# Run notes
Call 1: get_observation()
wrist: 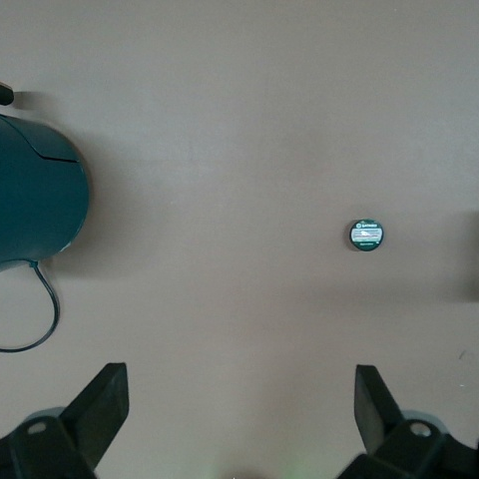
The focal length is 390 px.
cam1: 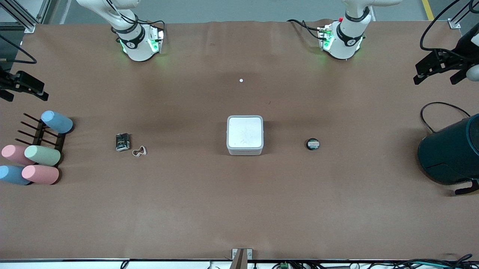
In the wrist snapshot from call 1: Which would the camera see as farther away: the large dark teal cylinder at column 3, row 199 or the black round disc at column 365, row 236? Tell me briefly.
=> The black round disc, by depth.
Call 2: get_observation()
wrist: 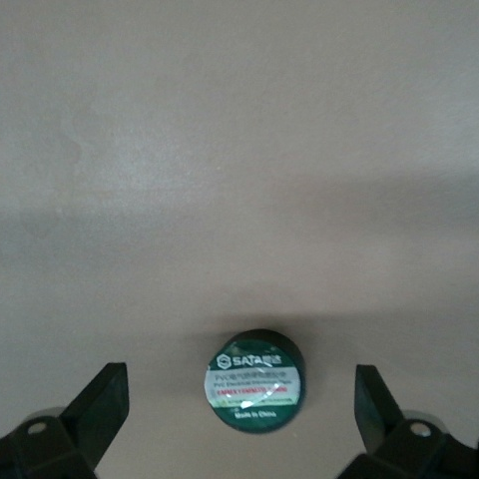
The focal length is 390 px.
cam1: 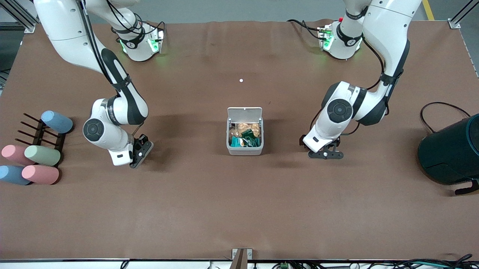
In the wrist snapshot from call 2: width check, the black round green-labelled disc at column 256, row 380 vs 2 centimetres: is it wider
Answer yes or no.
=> Yes.
